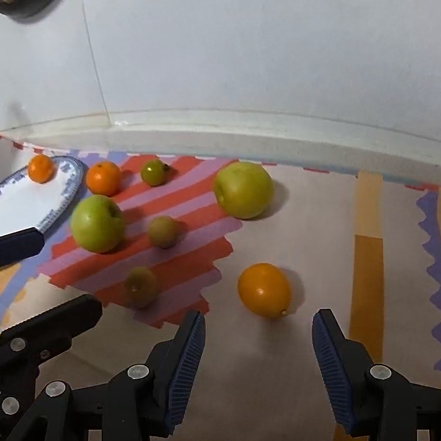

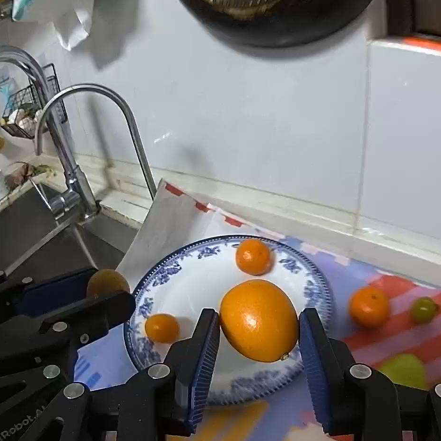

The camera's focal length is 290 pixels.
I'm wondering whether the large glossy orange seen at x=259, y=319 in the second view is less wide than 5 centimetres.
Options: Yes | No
Yes
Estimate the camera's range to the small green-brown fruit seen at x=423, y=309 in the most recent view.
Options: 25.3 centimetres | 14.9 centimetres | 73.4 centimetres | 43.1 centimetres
25.3 centimetres
